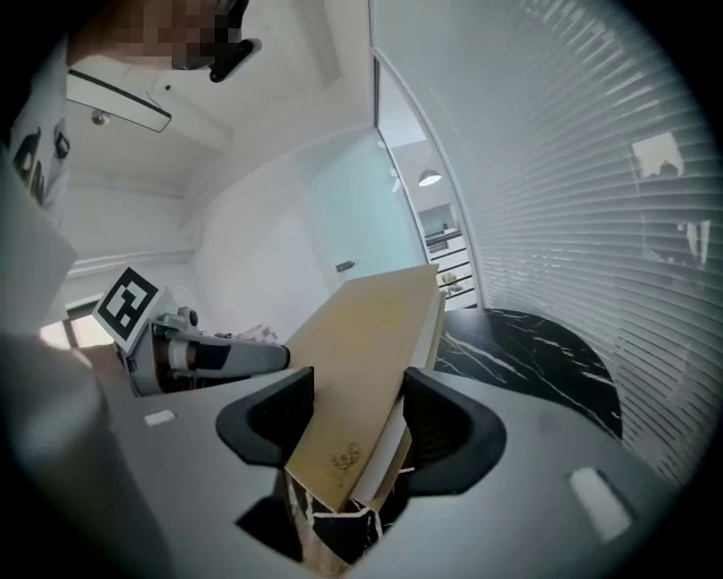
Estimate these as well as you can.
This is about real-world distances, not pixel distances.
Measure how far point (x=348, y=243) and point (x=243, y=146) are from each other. Best guess: 6.5ft.
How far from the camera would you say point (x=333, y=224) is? It's about 5.5ft away.
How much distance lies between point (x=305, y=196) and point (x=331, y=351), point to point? My estimate is 6.3ft.
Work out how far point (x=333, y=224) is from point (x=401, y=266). ~2.7ft
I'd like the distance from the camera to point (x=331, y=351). Around 0.4ft.
